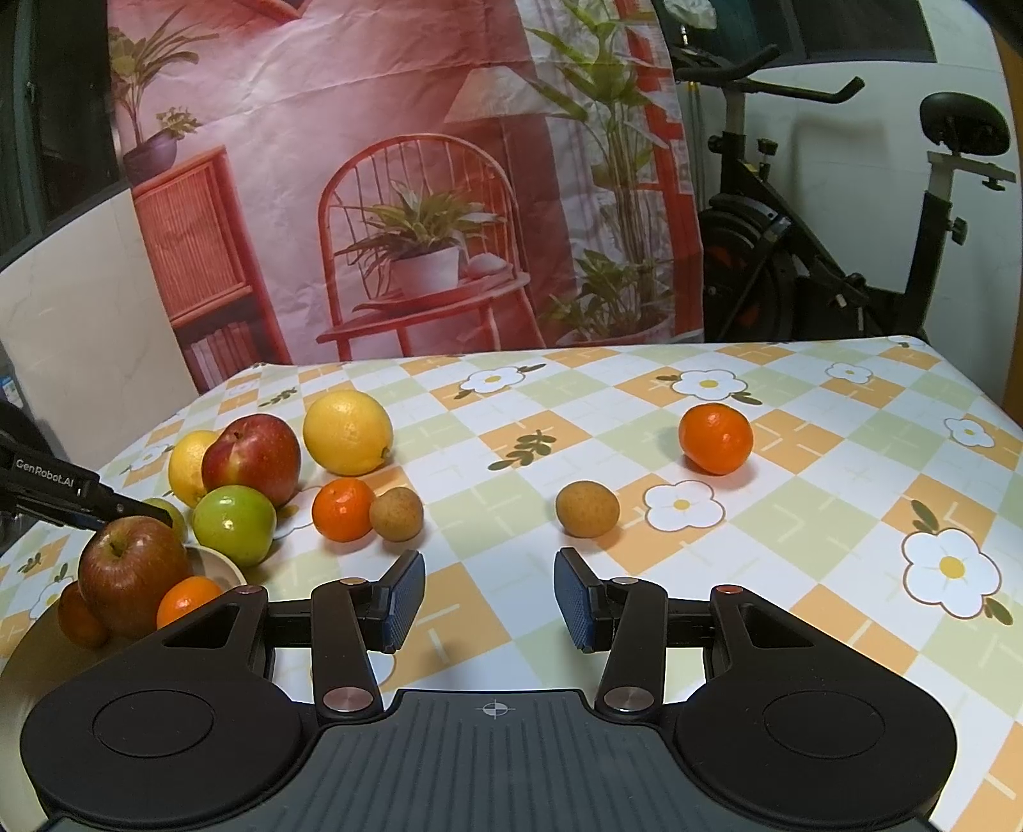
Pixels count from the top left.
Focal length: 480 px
In this picture, how far from the camera is the red apple at pixel x=257, y=452? Measure in millimeters. Approx. 263 mm.
Width of the yellow-green fruit at pixel x=587, y=509 please. Measure in millimeters. Approx. 29 mm.
Please tell me the depth of the yellow-green fruit at pixel x=587, y=509 as seen from the camera. Measure in millimeters. Approx. 204 mm.
